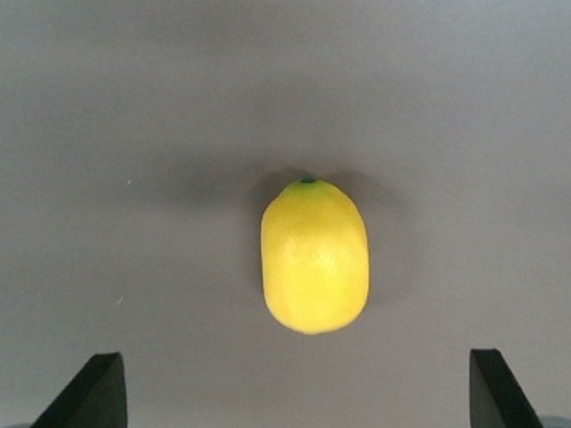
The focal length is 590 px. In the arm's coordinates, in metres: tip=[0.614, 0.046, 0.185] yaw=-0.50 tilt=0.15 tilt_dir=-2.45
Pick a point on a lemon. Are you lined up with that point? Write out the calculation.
Lemon: at (313, 232)
Spot straight below the gripper: (331, 168)
Gap right in the image: about -0.008 m
Gap up in the image: about -0.019 m
Image right, in the arm's axes = (cos(yaw), sin(yaw)) = (cos(-0.50), sin(-0.50)) = (0.878, -0.479)
Image up, in the arm's axes = (-sin(yaw), cos(yaw)) = (0.479, 0.878)
Move = gap right * image right + gap up * image up = -0.008 * (0.878, -0.479) + (-0.019) * (0.479, 0.878) = (-0.016, -0.013) m
Goal = tip + move = (0.614, 0.046) + (-0.016, -0.013) = (0.598, 0.033) m
Length of the move = sqrt((-0.016)^2 + (-0.013)^2) = 0.021 m
Lined up (within 0.02 m)? 0.021 >= 0.02, so no
